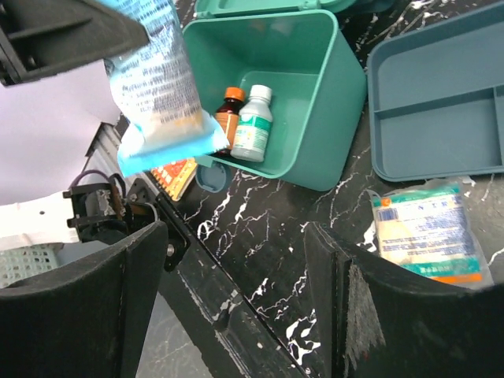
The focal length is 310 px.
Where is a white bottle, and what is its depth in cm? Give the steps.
Position in the image: (256, 118)
Opposite edges: (246, 160), (262, 85)
Size in the image = √((262 − 246)² + (160 − 85)²) = 77 px
True size ≈ 10.2 cm
Depth = focal length × true size / size in the image = 310 × 10.2 / 77 = 41.1 cm
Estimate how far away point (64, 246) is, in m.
0.76
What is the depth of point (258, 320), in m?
0.41
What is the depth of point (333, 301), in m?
0.10
